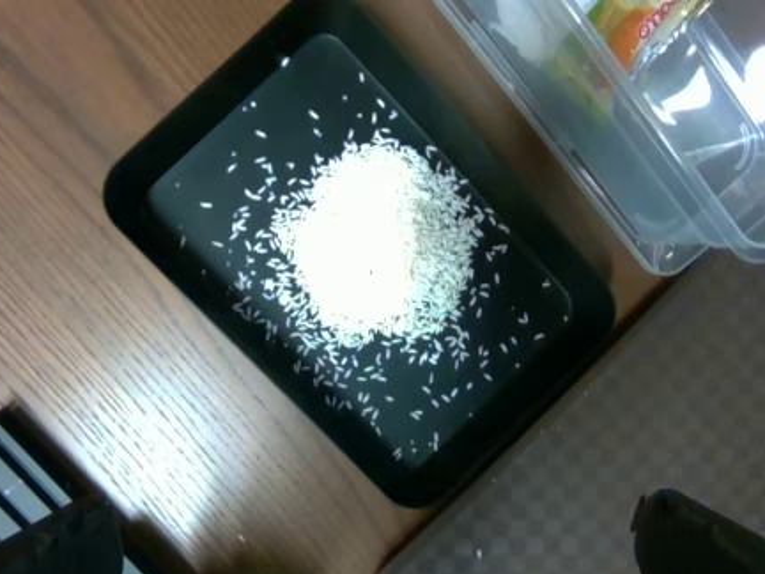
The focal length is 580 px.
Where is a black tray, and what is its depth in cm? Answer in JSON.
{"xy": [312, 64], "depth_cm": 36.2}
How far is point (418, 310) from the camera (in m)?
0.38
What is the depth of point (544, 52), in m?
0.34
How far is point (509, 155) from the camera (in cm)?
38.1
